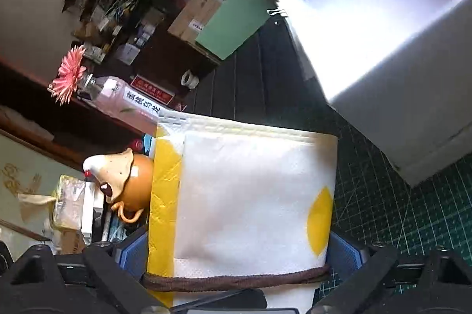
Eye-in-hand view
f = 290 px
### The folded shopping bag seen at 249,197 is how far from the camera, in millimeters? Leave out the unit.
111

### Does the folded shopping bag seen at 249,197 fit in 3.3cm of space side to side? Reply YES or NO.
NO

